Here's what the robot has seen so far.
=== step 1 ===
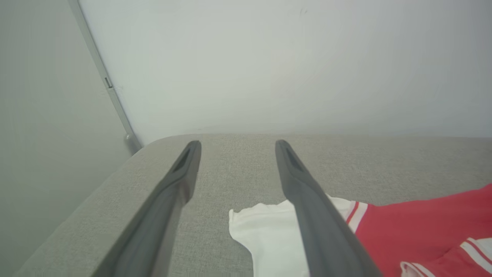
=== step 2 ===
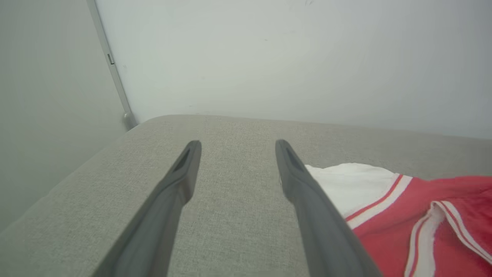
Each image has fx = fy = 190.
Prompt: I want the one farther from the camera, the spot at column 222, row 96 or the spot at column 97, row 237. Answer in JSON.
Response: {"answer": "spot at column 222, row 96"}

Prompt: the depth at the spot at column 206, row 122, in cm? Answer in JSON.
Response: {"answer_cm": 44.0}

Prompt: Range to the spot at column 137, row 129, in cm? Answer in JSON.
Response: {"answer_cm": 42.9}

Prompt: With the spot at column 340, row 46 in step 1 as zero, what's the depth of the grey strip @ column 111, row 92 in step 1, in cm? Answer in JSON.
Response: {"answer_cm": 18.5}

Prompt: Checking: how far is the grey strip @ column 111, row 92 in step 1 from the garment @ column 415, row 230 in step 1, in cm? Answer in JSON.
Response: {"answer_cm": 85.4}

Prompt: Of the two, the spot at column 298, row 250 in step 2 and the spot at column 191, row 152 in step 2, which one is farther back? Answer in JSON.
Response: {"answer": "spot at column 298, row 250 in step 2"}

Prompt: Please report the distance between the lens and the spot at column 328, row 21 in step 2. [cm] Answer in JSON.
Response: {"answer_cm": 48.6}

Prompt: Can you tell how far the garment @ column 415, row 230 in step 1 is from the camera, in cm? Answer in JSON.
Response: {"answer_cm": 19.1}

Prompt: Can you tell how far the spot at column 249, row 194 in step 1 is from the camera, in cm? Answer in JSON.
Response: {"answer_cm": 27.6}

